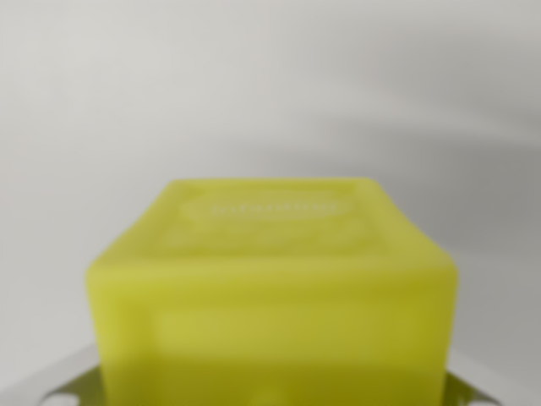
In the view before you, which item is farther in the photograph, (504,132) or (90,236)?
(90,236)

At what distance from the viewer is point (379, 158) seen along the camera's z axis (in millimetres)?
287

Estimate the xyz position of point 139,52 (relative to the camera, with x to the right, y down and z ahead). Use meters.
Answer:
(-0.087, -0.096, 0.271)

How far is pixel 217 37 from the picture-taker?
268 mm

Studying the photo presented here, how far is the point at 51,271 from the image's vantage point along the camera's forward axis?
31.4 centimetres

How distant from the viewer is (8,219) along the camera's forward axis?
0.304 meters

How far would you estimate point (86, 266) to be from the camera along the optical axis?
31.3cm

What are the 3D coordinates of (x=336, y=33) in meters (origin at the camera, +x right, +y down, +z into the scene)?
(0.036, -0.105, 0.266)

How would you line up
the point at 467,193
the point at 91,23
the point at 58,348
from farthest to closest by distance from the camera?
1. the point at 58,348
2. the point at 467,193
3. the point at 91,23

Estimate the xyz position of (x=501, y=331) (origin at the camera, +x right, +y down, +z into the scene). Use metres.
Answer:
(0.165, 0.093, 0.317)

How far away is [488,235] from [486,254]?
0.014m

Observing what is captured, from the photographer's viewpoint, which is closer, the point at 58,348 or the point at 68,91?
the point at 68,91

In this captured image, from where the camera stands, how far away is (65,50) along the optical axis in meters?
0.272

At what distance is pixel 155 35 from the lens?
0.268 meters

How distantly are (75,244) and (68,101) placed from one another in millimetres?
100

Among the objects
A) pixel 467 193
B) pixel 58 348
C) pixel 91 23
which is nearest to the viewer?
pixel 91 23

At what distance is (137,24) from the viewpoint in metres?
0.267

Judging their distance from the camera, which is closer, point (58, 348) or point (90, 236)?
point (90, 236)

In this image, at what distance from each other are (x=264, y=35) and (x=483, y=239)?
0.661 feet

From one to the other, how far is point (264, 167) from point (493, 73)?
6.14 inches

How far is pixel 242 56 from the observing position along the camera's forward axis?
27.0 centimetres

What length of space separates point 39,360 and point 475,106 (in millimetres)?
368

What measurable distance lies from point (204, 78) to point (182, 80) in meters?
0.014
